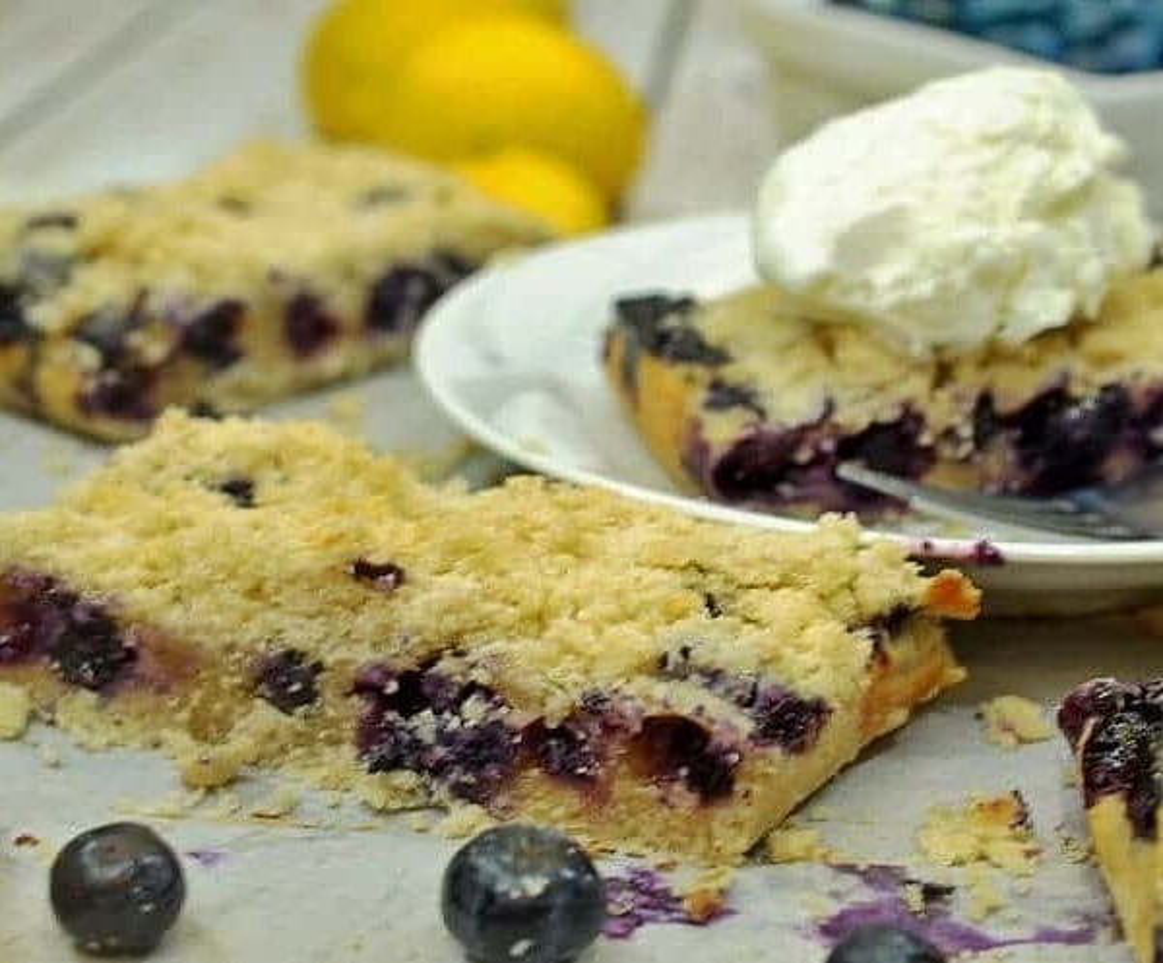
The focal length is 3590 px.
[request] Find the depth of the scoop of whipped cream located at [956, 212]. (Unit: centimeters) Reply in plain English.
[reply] The scoop of whipped cream located at [956, 212] appears at a camera distance of 53.2 centimeters.
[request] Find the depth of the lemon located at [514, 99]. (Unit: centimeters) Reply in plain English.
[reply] The lemon located at [514, 99] appears at a camera distance of 69.6 centimeters.
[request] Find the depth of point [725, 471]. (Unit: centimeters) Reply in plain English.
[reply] Point [725, 471] appears at a camera distance of 53.7 centimeters.
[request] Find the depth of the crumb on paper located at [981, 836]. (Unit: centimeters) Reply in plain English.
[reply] The crumb on paper located at [981, 836] appears at a camera distance of 46.9 centimeters.
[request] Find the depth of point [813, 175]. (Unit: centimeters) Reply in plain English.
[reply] Point [813, 175] appears at a camera distance of 54.5 centimeters.
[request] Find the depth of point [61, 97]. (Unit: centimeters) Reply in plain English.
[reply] Point [61, 97] appears at a camera distance of 80.8 centimeters.
